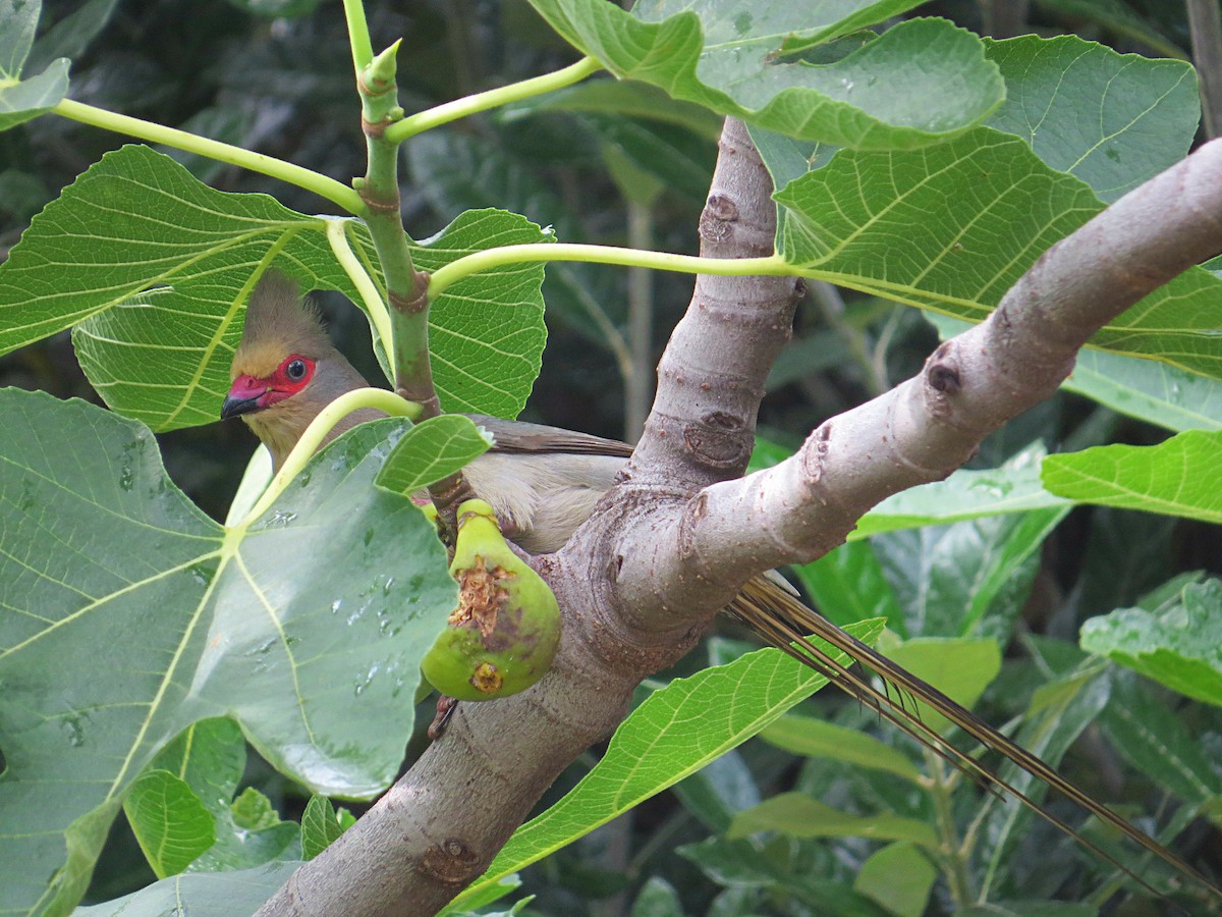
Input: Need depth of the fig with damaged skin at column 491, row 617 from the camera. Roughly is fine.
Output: 22 inches
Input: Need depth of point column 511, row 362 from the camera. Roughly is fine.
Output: 28 inches
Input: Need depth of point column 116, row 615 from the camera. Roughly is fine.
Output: 21 inches
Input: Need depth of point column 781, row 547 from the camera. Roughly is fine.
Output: 21 inches
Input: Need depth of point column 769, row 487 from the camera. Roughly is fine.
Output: 21 inches
